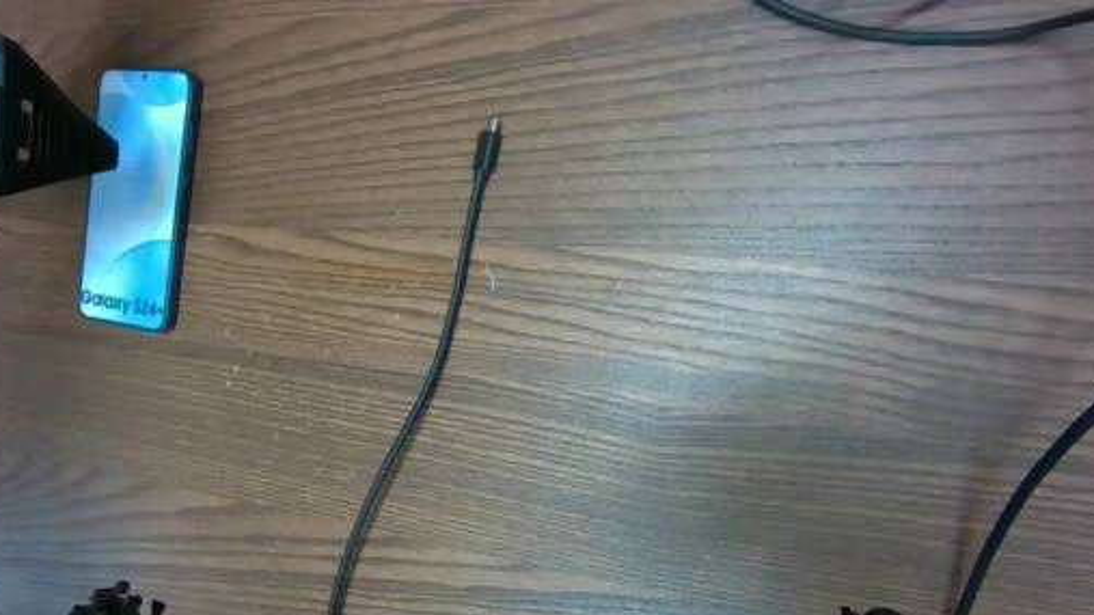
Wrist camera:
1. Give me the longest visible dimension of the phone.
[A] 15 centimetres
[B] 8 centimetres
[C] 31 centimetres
[A] 15 centimetres
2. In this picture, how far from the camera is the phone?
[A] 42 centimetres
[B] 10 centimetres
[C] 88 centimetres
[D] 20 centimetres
[A] 42 centimetres
